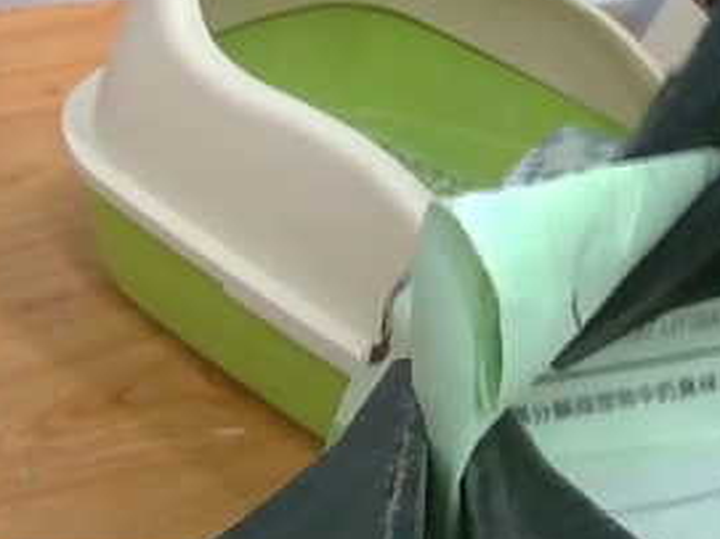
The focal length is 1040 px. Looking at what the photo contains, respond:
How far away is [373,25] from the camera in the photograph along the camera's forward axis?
2.048ft

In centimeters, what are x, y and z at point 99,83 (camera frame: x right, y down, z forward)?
(-11.0, -7.9, 45.2)

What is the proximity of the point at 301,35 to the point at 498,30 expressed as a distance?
0.114 meters

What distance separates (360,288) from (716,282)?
8.27 inches

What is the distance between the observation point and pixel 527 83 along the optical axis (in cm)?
61.3

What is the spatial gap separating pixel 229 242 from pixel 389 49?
261 mm

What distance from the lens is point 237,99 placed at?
39.7 cm

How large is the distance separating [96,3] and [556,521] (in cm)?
69.3

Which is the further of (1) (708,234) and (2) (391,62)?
(2) (391,62)

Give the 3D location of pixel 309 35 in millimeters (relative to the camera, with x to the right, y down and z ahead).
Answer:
(-28, -135, 605)

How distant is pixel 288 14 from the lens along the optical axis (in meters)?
0.585

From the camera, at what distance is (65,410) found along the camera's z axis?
0.446 metres

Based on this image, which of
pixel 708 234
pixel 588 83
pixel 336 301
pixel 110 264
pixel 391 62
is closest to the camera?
pixel 708 234

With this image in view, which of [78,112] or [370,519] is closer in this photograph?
[370,519]

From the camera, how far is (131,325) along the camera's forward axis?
493 millimetres

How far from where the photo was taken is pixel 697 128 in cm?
17.2

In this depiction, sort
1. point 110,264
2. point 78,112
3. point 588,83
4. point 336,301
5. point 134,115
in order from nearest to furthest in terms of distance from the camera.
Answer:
point 336,301
point 134,115
point 78,112
point 110,264
point 588,83

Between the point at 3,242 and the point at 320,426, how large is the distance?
18.6 centimetres

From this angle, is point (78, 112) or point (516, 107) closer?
point (78, 112)

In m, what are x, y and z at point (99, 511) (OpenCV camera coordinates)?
(-0.100, 0.093, 0.411)

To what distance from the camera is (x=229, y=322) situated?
0.439 metres

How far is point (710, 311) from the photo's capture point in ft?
0.708
